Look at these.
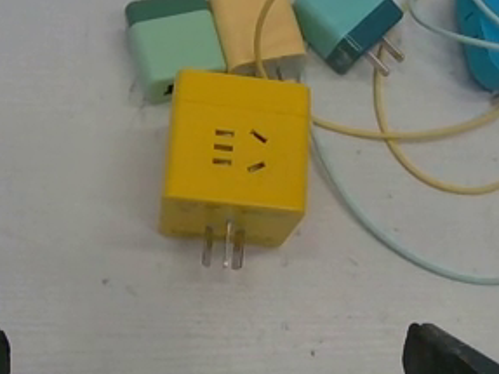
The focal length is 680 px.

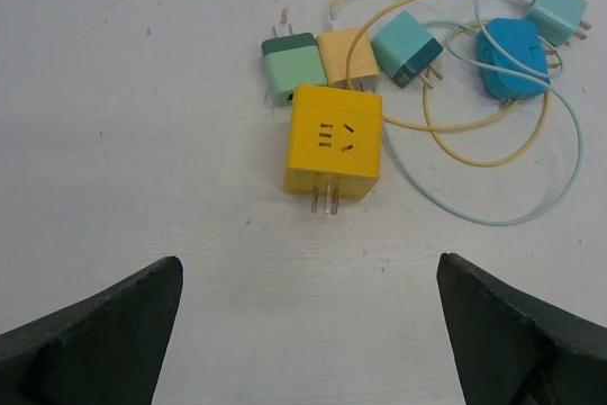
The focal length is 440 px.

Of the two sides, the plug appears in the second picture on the right.
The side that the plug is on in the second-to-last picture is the right.
